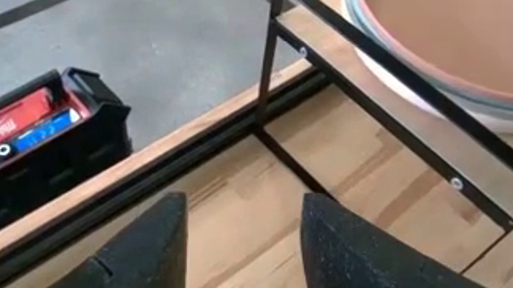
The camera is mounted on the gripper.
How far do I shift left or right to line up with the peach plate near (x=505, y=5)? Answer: right: 19.4 centimetres
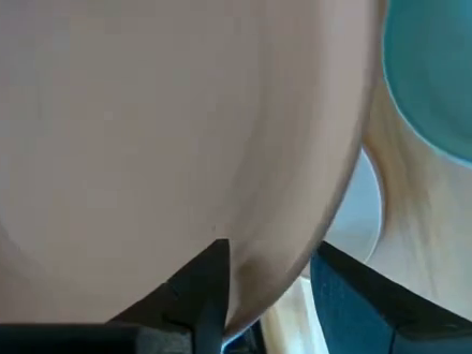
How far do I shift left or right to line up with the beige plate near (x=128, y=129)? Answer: left: 5.8 centimetres
